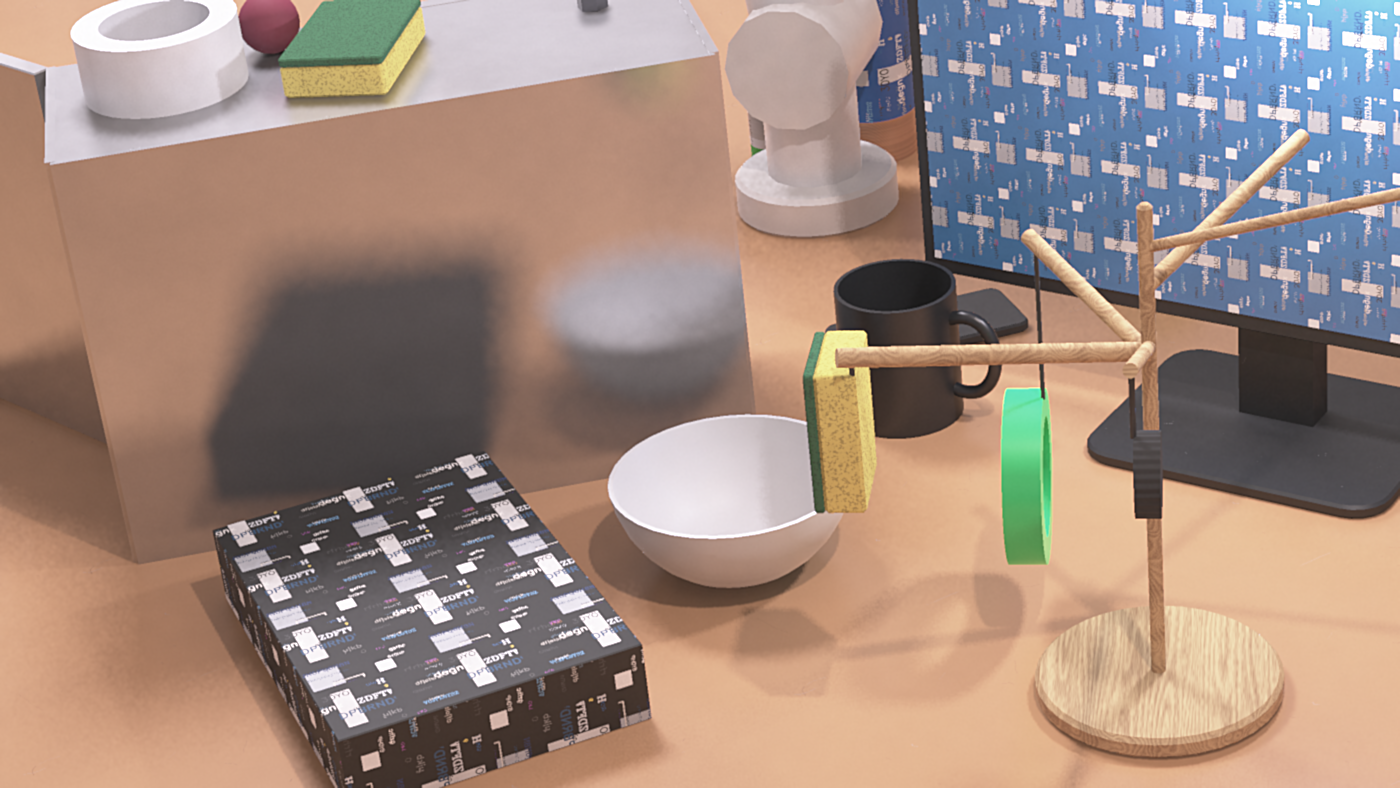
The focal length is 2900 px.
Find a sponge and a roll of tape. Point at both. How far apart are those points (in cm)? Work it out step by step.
Sponge: pixel (352, 48), depth ≈ 192.7 cm
Roll of tape: pixel (1026, 477), depth ≈ 175.9 cm
Offset across the image ≈ 51.2 cm
Depth offset = 192.7 - 175.9 = 16.8 cm
Distance = √(offset across the image² + depth offset²) = √(51.2² + 16.8²) = 53.9 cm
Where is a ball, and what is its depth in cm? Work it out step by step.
Location: (269, 24)
Edge pixels: (240, 27), (299, 27)
Size in pixels = 299 - 240 = 59 px
Real size ≈ 4.0 cm
Depth = focal length × real size / size in pixels = 2900 × 4.0 / 59 = 196.6 cm
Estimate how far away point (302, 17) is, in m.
2.968
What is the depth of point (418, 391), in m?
1.998
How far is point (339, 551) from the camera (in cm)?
189.4
